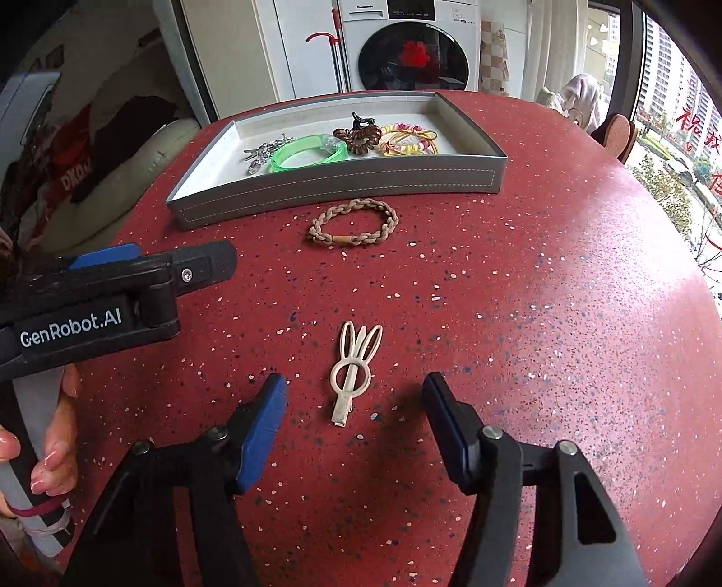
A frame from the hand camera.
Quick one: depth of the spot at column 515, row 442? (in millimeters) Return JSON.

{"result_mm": 65}

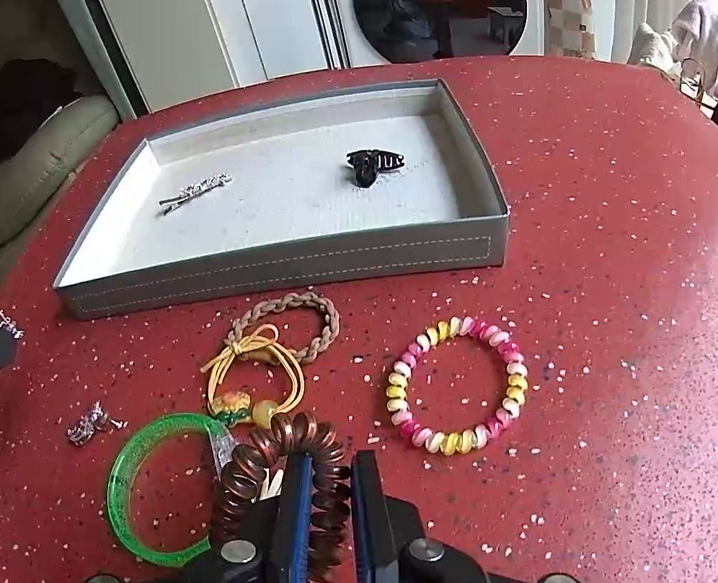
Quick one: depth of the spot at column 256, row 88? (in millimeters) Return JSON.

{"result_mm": 516}

